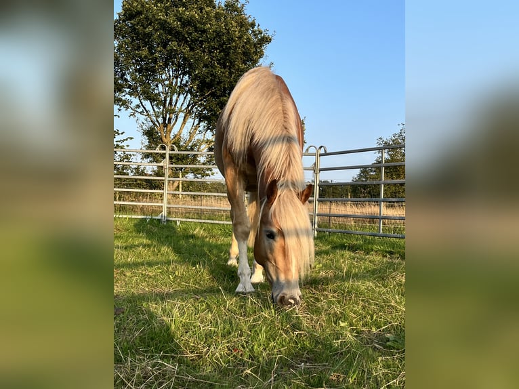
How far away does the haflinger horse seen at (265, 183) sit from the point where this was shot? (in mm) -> 2429
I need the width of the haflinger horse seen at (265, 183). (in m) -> 0.509
